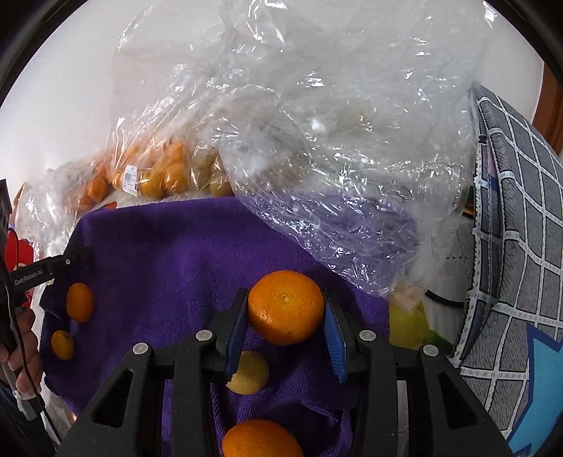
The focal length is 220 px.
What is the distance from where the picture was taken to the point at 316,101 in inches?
4.73

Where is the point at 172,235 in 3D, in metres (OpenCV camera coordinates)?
(-0.099, -0.004, 0.171)

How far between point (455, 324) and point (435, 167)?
0.105 m

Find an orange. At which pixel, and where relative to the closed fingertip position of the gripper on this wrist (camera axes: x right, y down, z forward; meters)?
[286, 308], offset (-0.001, -0.005, -0.033)

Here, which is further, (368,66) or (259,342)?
(259,342)

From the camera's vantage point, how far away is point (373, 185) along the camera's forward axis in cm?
11.5

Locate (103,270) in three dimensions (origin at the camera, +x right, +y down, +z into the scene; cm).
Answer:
(-20.2, 3.5, 17.4)

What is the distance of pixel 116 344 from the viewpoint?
130 mm

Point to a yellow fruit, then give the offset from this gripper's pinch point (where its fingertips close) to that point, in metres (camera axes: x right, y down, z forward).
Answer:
[248, 372], offset (-0.020, 0.031, -0.035)

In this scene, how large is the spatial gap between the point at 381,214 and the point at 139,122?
0.302 metres

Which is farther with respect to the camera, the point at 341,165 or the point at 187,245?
the point at 187,245

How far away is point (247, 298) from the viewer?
10.7 cm

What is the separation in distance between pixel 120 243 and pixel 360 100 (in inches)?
9.84

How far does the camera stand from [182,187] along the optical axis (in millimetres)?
210

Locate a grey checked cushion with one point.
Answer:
[517, 246]

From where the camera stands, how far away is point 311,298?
10.0 centimetres

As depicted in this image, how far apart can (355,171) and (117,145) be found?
1.070ft

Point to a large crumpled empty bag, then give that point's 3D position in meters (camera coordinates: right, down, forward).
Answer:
(334, 158), at (0.031, -0.051, 0.128)

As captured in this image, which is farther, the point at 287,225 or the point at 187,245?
the point at 187,245

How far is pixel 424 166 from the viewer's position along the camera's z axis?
9.8 centimetres

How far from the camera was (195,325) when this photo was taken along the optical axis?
0.132 metres
